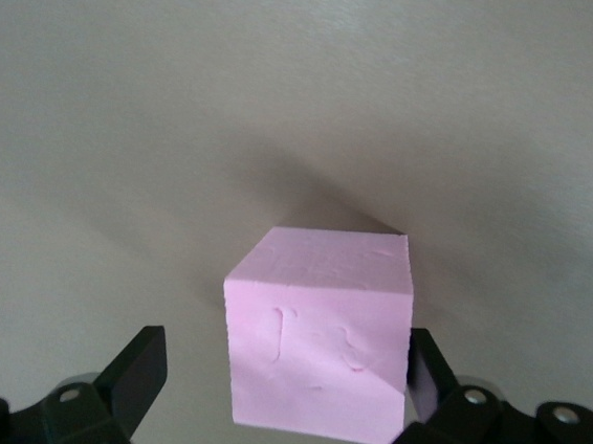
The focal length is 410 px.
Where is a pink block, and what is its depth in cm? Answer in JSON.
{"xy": [321, 300], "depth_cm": 13.6}
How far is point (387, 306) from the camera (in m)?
0.133
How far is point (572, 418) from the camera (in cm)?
9.3
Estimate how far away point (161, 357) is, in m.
0.148
